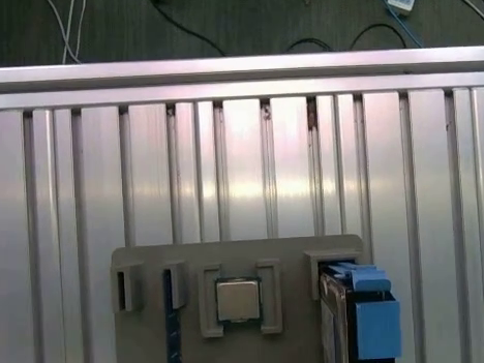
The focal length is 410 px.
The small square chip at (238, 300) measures 3.3 cm across.
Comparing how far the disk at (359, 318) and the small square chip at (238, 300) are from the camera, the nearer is the disk.
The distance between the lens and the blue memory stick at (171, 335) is 31.7 cm.
